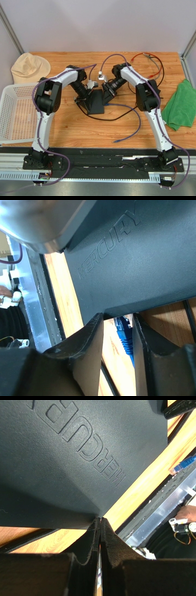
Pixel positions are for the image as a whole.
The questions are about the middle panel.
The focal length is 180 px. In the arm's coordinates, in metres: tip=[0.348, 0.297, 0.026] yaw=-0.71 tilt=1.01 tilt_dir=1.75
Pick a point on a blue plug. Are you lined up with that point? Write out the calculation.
Blue plug: pixel (124, 333)
Where the gripper would land if lowered vertically: (117, 317)
Error right in the image ≈ 0.014 m
Error up in the image ≈ -0.008 m
Image right, in the arm's axes = (cos(yaw), sin(yaw)) = (cos(-0.71), sin(-0.71)) = (0.758, -0.652)
Image up, in the arm's axes = (-sin(yaw), cos(yaw)) = (0.652, 0.758)
Move = error right * image right + error up * image up = 0.014 * (0.758, -0.652) + (-0.008) * (0.652, 0.758) = (0.005, -0.015) m
Target = tip + move = (0.348, 0.297) + (0.005, -0.015) = (0.353, 0.282) m
Distance to move = sqrt(0.005^2 + (-0.015)^2) = 0.016 m
Lined up (within 0.02 m)? 0.016 < 0.02, so yes
